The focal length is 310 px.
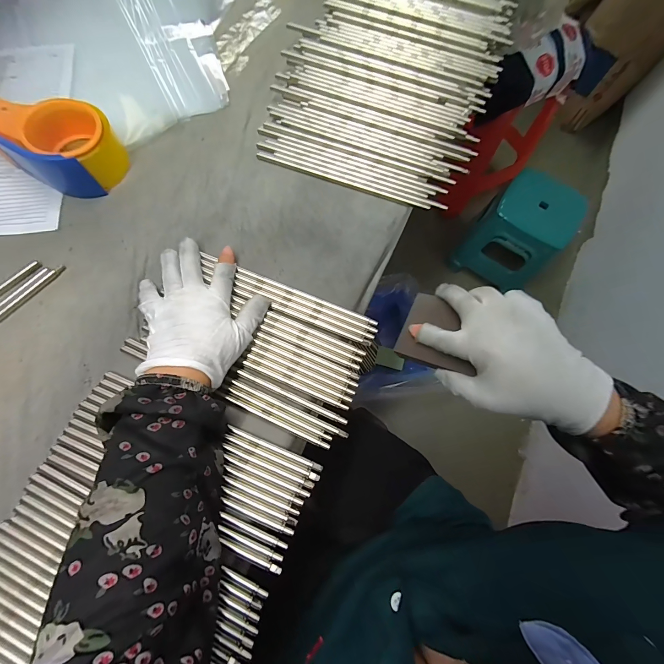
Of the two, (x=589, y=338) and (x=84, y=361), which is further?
(x=589, y=338)

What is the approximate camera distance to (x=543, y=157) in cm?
121.7

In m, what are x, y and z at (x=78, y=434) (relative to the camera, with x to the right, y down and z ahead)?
(-0.234, 0.095, 0.285)

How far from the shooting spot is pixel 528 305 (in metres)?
0.258

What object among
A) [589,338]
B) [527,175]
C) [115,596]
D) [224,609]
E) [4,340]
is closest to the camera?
[115,596]

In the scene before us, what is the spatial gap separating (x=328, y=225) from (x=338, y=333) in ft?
0.446

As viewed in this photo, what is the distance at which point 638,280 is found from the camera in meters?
1.017

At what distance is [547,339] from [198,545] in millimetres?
296

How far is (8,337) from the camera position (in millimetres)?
307

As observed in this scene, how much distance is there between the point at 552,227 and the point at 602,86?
3.223 ft

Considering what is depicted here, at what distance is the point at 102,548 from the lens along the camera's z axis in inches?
6.91

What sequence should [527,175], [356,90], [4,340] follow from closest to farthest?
1. [4,340]
2. [356,90]
3. [527,175]

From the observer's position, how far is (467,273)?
1.180m

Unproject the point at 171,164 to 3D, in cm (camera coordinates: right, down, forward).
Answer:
(-20.1, -20.9, 38.6)

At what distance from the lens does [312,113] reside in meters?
0.407

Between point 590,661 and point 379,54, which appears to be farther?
point 379,54

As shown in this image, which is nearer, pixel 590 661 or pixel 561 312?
pixel 590 661

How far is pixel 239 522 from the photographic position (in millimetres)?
266

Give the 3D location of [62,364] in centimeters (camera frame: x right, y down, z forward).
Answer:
(-26.5, 3.2, 30.3)

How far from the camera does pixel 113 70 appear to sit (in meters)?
0.415

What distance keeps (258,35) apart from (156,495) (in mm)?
616

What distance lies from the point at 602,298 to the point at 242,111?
4.505ft

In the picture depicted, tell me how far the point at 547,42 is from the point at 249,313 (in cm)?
116.7
